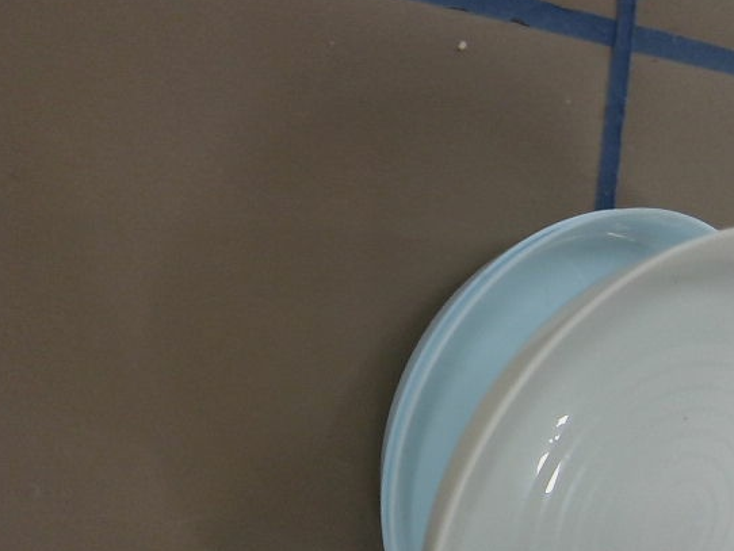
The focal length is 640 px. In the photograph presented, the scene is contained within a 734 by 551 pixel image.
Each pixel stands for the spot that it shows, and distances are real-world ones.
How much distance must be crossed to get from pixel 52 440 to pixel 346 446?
8.9cm

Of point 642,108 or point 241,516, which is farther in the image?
point 642,108

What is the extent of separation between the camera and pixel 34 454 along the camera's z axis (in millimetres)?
179

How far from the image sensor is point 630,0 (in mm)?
236

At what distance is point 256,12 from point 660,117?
158mm

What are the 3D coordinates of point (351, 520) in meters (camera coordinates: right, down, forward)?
(-0.005, 0.085, 0.218)

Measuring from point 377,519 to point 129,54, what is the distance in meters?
0.167

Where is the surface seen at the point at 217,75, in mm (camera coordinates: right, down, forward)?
(-43, -58, 186)

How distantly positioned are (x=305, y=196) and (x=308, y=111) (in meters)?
0.026

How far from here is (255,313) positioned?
19.8cm

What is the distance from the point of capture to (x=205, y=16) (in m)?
0.183

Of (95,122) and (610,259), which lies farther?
(610,259)

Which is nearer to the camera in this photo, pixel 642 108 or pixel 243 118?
pixel 243 118

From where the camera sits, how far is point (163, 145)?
183 mm

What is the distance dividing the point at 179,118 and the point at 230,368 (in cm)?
7.5

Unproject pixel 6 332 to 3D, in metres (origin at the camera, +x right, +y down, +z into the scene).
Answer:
(-0.097, 0.015, 0.173)

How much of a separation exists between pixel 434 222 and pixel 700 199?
0.123 metres

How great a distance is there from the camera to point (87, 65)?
0.174 meters

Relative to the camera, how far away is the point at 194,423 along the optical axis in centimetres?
19.4

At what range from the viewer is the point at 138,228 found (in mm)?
183

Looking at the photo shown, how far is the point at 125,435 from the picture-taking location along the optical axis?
0.187 meters
